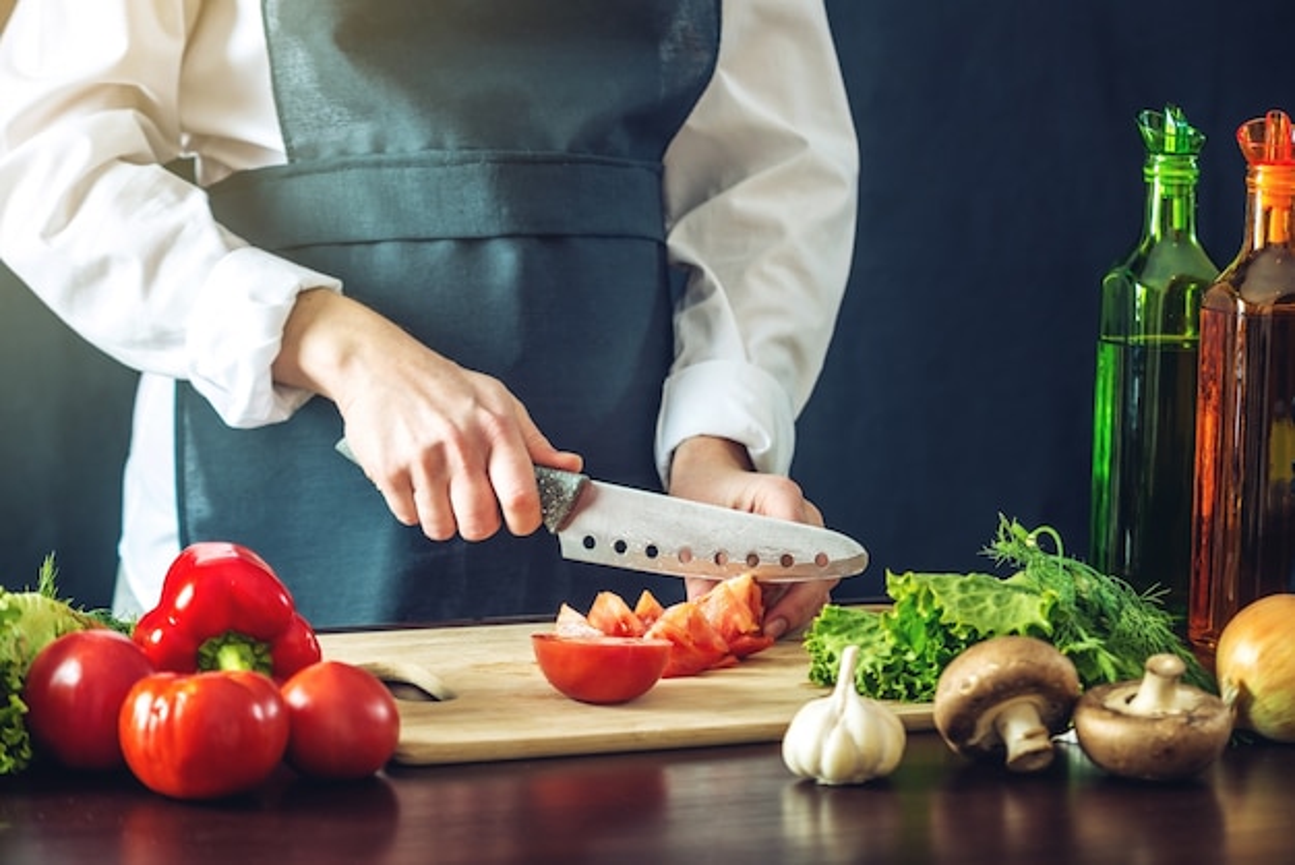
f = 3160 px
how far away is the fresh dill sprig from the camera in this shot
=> about 1.73 meters
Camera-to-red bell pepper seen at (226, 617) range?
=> about 1.65 meters
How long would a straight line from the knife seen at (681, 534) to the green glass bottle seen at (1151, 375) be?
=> about 0.29 meters
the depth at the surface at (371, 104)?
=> about 2.11 meters
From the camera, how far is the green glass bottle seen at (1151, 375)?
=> about 1.81 meters
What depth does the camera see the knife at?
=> about 1.89 meters
